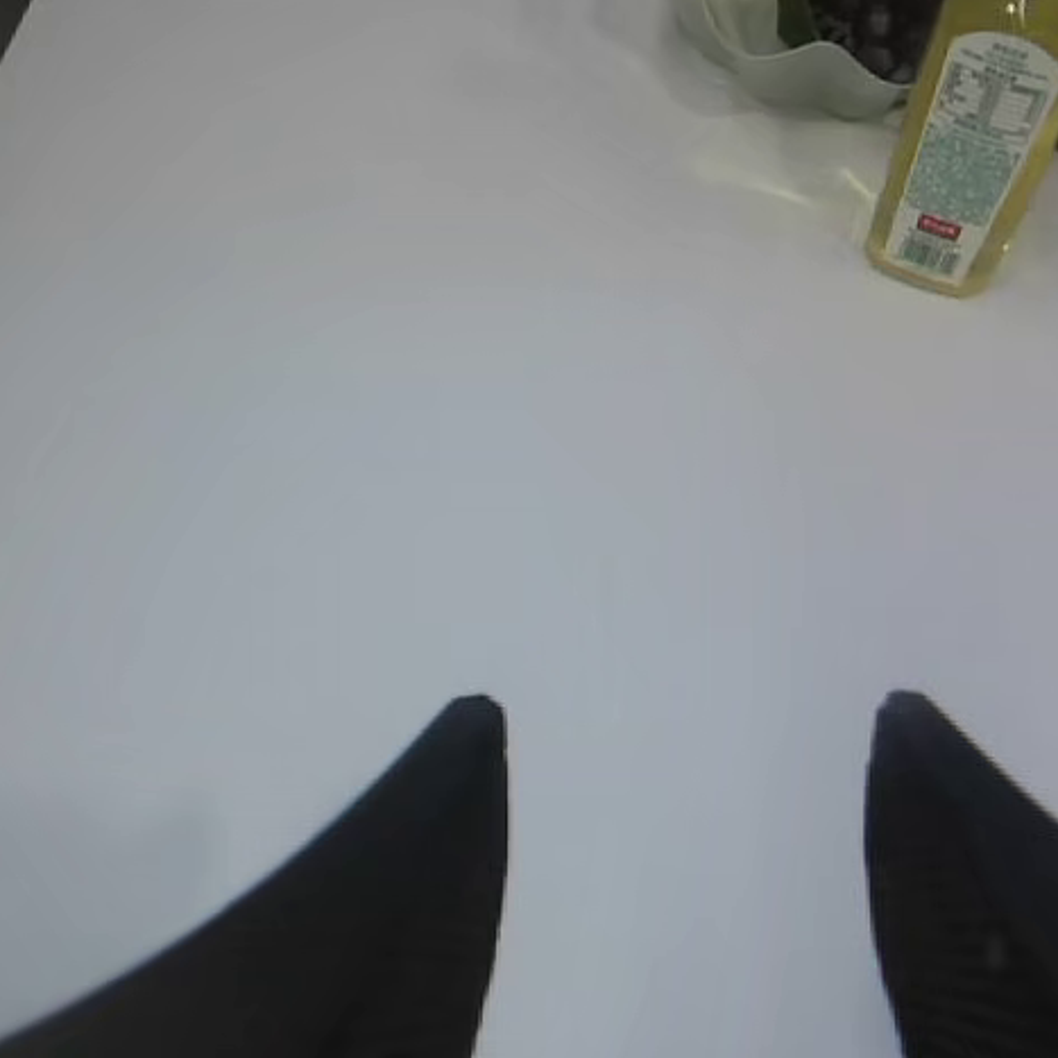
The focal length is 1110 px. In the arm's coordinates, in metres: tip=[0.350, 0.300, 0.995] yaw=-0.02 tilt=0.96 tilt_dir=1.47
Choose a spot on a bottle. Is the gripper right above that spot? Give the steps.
Bottle: at (982, 132)
Spot straight below the gripper: (579, 1055)
Gap right in the picture ≈ 0.134 m
Gap up in the picture ≈ 0.314 m
Picture right, in the arm's axes = (cos(yaw), sin(yaw)) = (cos(-0.02), sin(-0.02)) = (1.000, -0.020)
Picture up, in the arm's axes = (-sin(yaw), cos(yaw)) = (0.020, 1.000)
Move = gap right · picture right + gap up · picture up = 0.134 · (1.000, -0.020) + 0.314 · (0.020, 1.000) = (0.140, 0.311) m
Goal = tip + move = (0.350, 0.300) + (0.140, 0.311) = (0.490, 0.611) m
Length of the move = √(0.140² + 0.311²) = 0.341 m
Lined up (within 0.02 m)? 0.341 ≥ 0.02, so no
